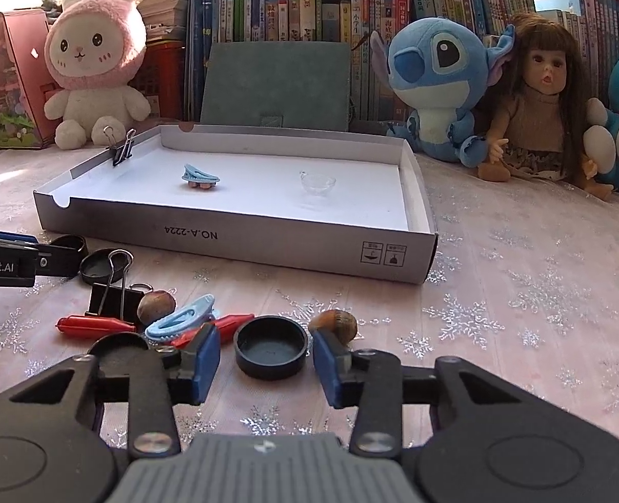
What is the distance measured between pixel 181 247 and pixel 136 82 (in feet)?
1.546

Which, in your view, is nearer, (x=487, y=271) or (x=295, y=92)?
(x=487, y=271)

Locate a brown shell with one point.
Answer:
(335, 322)

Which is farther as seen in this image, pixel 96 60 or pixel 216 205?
pixel 96 60

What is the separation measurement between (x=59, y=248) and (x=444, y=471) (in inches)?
8.80

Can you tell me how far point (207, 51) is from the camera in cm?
54.3

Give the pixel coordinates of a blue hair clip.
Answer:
(181,320)

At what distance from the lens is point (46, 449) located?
4.6 cm

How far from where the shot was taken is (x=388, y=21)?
505 mm

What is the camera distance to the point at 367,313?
0.208 meters

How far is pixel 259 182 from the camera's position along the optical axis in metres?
0.354

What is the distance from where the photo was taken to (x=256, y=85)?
0.512m

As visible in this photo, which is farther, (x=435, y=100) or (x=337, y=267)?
(x=435, y=100)

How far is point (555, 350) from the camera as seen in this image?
183mm

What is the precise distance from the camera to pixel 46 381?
0.222 feet

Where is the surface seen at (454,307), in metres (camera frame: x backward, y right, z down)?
(-0.216, 0.087, 0.033)

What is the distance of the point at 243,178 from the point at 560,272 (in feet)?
0.975

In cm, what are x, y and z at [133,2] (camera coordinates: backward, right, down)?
(-43.6, -25.2, -37.2)

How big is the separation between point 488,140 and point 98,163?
43.5cm
